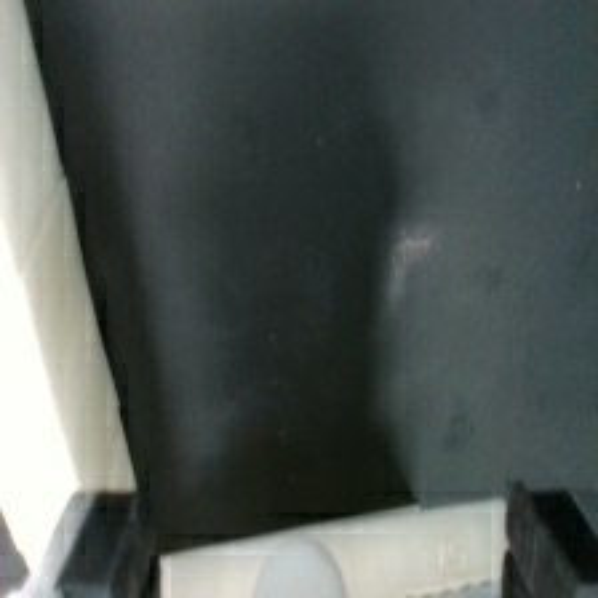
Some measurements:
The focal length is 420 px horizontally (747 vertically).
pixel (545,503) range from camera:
80 mm
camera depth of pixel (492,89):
120 mm
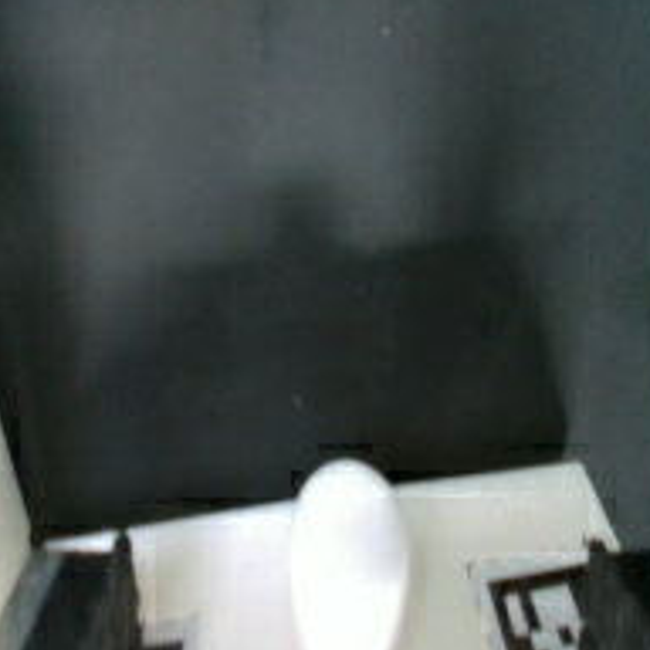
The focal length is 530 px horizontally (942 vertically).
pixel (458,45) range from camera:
88 mm
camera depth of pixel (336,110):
88 mm
